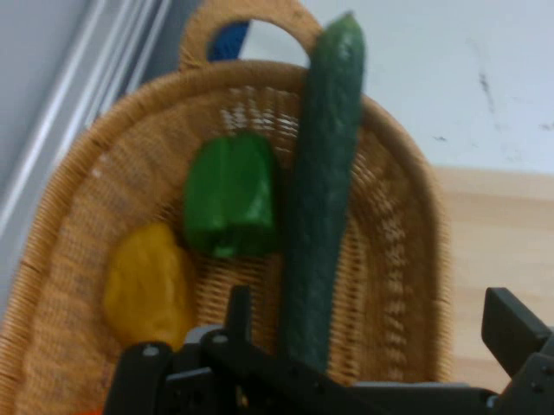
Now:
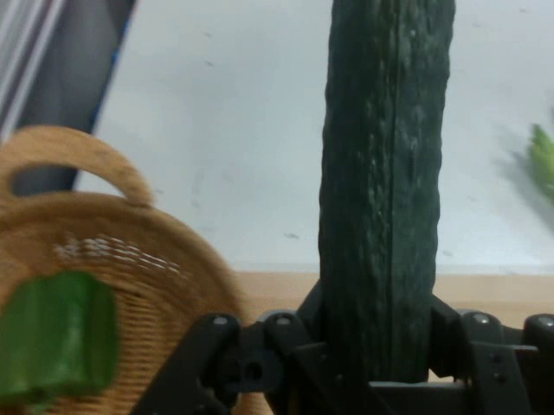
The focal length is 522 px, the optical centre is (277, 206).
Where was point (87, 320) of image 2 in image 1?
[271, 174]
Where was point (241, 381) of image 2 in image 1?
moved
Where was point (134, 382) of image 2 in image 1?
hidden
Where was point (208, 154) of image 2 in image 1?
hidden
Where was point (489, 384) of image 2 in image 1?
on the gripper
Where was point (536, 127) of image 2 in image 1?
out of view
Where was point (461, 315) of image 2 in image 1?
out of view
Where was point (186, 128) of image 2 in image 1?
hidden
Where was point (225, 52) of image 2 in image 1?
out of view
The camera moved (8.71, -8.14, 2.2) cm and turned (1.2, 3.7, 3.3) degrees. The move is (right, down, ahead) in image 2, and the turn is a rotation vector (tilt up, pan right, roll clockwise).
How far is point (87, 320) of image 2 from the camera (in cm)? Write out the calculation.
Same point in image 1: (271, 174)
Lens distortion: small
With the camera's turn undone = (271, 174) rotated by (-1.2, -3.7, -3.3) degrees = (236, 186)
Disparity in x = 236 - 87 = 149 px
Pixels from centre = 236 - 277 = -41 px
Depth = (focal length × move right - pixels from centre × move ahead) / disparity = (522 × 8.71 - (-41) × 2.2) / 149 = (4546.62 - (-90.2)) / 149 = 4636.82 / 149 = 31.1 cm
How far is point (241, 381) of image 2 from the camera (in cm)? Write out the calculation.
Same point in image 1: it moved, so can't triangulate
Depth by eye ≈ 12.5 cm
